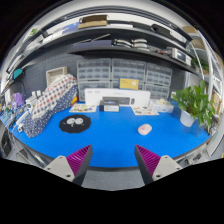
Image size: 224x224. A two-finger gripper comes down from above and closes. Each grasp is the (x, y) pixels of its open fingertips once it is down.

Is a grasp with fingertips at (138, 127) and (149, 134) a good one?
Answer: Yes

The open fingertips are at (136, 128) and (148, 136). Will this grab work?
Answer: Yes

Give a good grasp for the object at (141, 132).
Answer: [[136, 129], [151, 132]]

